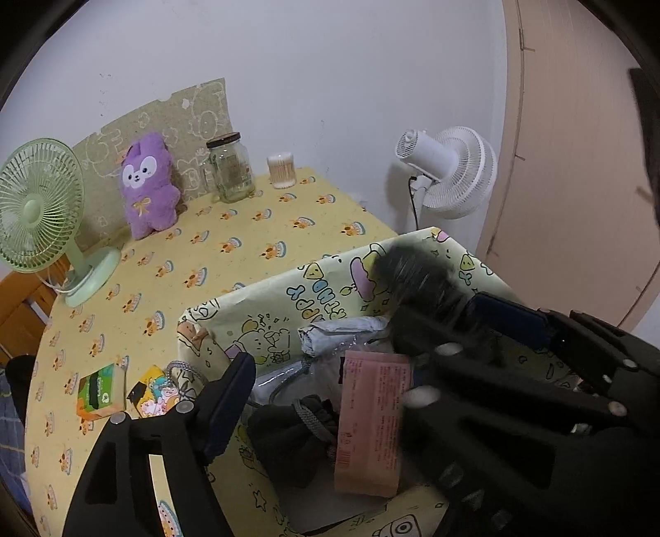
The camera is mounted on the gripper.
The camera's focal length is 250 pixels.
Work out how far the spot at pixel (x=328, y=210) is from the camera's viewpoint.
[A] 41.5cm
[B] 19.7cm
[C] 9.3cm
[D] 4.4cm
[A] 41.5cm
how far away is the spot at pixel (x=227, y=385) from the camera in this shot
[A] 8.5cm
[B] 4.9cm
[A] 8.5cm
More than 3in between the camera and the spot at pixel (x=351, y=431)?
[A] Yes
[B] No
[A] Yes
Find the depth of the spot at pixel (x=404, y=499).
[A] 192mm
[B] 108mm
[B] 108mm
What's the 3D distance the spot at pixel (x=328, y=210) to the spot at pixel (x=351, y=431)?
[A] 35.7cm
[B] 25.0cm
[A] 35.7cm
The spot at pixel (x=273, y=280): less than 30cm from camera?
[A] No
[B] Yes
[B] Yes
